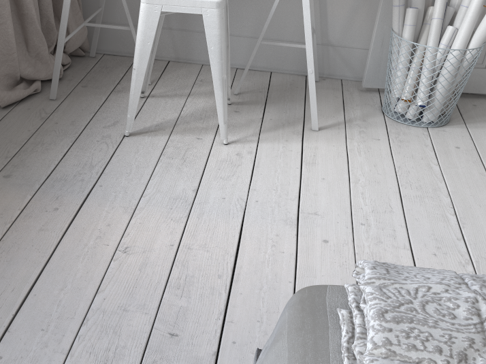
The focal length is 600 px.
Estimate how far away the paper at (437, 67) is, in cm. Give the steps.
Endpoints: (452, 26), (411, 120)
Real span ~ 43.3 cm
Span in pixels = sqrt((452 - 411)**2 + (120 - 26)**2) = 103 px
Distance from the camera = focal length * real span / span in pixels = 600 * 43.3 / 103 = 252.2 cm
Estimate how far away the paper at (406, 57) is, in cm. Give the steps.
Endpoints: (412, 7), (393, 107)
Real span ~ 42.9 cm
Span in pixels = sqrt((412 - 393)**2 + (107 - 7)**2) = 102 px
Distance from the camera = focal length * real span / span in pixels = 600 * 42.9 / 102 = 252.4 cm
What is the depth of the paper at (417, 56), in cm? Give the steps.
Endpoints: (432, 7), (405, 102)
Real span ~ 41.8 cm
Span in pixels = sqrt((432 - 405)**2 + (102 - 7)**2) = 99 px
Distance from the camera = focal length * real span / span in pixels = 600 * 41.8 / 99 = 253.3 cm
